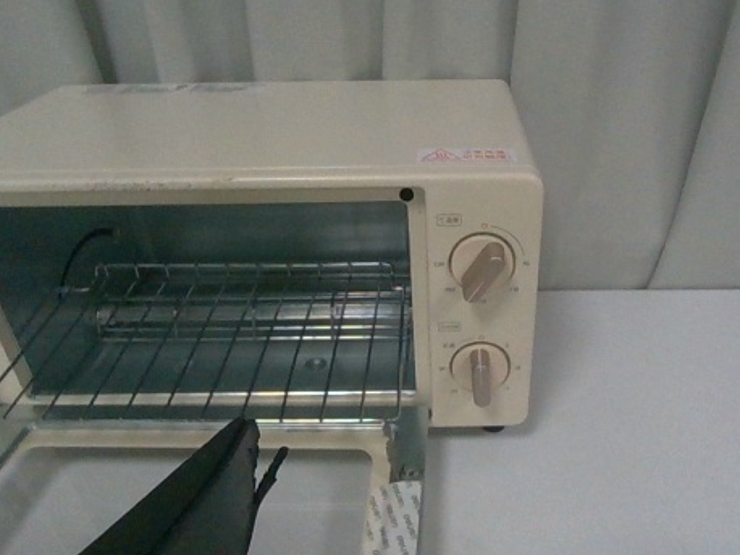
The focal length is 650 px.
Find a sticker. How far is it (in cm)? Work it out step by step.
Pixel: (386, 550)
Edges: (363, 544), (416, 548)
Size in pixels = √((416 - 363)² + (548 - 544)²) = 53 px
Physical size ≈ 2.9 cm
Distance = focal length · physical size / size in pixels = 650 · 2.9 / 53 = 35.6 cm
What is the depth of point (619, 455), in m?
0.440
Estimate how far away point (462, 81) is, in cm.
49.7
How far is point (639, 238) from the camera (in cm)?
58.4
